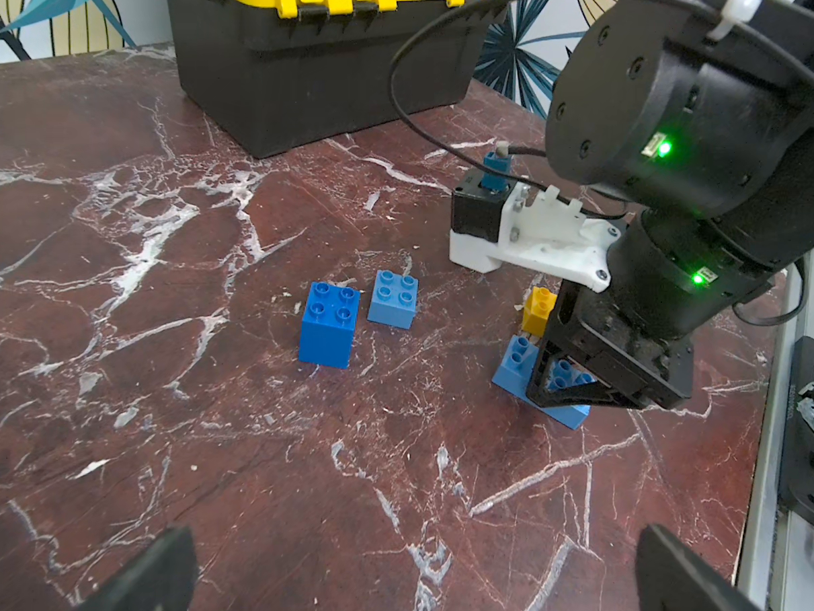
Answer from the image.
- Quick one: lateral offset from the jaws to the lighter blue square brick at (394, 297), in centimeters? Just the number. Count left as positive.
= +1.2
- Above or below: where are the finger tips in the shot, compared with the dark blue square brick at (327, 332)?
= below
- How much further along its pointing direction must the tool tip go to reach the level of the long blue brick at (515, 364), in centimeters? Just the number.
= 19.6
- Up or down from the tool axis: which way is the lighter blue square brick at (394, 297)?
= down
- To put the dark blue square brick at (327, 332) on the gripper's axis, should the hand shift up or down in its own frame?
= down
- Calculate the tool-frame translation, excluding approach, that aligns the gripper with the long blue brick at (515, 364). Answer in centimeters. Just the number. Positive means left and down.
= [-7.3, +10.0]
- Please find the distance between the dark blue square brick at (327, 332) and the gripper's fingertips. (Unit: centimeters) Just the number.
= 19.3
